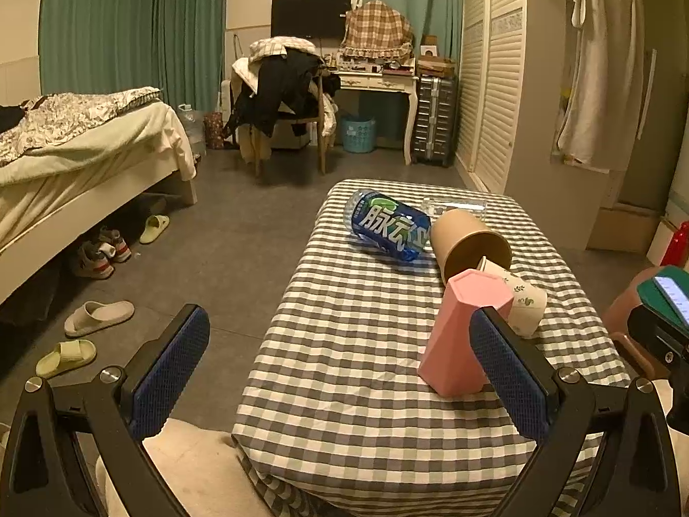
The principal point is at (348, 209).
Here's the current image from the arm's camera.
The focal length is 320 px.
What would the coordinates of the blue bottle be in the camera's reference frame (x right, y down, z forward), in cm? 6.2, 0.8, 38.8
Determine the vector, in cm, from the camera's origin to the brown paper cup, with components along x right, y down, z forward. 12.6, 2.2, 31.2
